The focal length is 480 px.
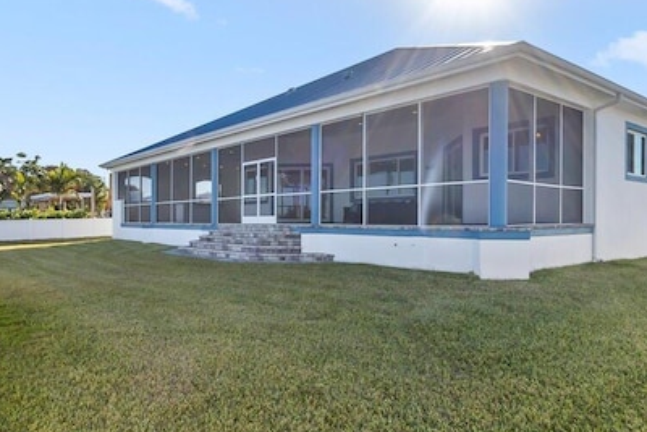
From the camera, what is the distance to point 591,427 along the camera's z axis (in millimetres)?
3017

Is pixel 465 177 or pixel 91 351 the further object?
pixel 465 177

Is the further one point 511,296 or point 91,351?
point 511,296

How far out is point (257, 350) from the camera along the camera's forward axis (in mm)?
4118

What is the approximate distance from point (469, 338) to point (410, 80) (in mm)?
5876

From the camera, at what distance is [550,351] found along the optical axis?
436 cm

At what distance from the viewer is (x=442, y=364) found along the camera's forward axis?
3927 mm

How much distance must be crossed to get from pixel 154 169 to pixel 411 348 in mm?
16048

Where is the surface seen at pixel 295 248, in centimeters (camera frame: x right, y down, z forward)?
(-72, 79, 1158)

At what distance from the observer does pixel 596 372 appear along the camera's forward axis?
3.92 metres

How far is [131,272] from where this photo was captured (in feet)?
30.0

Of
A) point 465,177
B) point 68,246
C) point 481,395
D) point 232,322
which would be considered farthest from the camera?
point 68,246

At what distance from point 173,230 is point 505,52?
12339 mm

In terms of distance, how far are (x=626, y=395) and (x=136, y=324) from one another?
4.30 m

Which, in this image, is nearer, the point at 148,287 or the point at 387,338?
the point at 387,338

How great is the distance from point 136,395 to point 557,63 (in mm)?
8358

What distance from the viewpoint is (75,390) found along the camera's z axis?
3.18 meters

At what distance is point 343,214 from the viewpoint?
463 inches

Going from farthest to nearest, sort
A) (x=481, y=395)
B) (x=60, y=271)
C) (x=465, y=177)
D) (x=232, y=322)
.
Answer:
(x=465, y=177), (x=60, y=271), (x=232, y=322), (x=481, y=395)

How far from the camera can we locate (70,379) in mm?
3390

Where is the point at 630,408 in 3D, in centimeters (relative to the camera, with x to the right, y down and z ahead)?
(197, 126, 333)

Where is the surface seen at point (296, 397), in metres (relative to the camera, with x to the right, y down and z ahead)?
(-0.19, 1.22, 3.18)

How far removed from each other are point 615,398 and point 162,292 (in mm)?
5486
